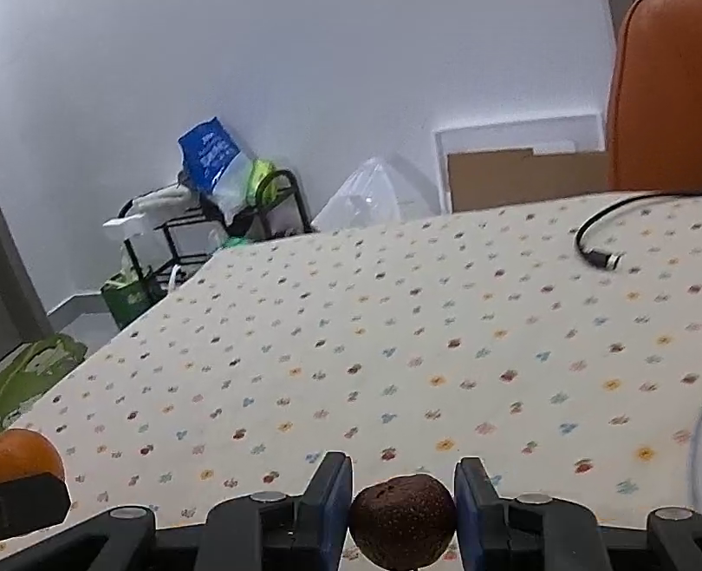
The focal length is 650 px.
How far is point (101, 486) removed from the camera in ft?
1.05

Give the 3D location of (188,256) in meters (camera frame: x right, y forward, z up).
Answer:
(-0.580, 2.267, 0.106)

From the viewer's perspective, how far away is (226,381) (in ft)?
1.27

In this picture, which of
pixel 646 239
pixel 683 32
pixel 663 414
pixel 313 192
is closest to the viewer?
pixel 663 414

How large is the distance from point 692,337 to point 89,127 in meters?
2.37

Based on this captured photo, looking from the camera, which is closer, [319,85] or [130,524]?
[130,524]

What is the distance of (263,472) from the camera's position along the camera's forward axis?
0.975ft

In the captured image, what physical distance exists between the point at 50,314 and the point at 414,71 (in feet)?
6.43

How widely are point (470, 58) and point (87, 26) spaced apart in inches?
54.13

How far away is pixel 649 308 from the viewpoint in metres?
0.33

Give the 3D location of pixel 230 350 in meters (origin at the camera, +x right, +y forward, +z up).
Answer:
(-0.080, 0.424, -0.042)

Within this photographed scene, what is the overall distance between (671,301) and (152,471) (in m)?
0.29

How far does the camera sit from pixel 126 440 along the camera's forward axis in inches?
14.04

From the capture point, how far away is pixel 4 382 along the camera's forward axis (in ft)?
7.73

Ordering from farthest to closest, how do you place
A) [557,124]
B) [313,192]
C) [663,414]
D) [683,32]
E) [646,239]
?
[313,192]
[557,124]
[683,32]
[646,239]
[663,414]

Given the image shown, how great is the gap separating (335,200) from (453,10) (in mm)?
596

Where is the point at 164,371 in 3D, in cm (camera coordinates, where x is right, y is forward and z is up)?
(-12.7, 42.4, -5.7)

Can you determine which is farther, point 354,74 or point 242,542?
point 354,74

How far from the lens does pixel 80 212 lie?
2.49m

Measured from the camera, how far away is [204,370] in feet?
1.35

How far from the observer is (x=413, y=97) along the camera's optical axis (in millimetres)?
1730

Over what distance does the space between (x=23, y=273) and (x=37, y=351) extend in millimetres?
337
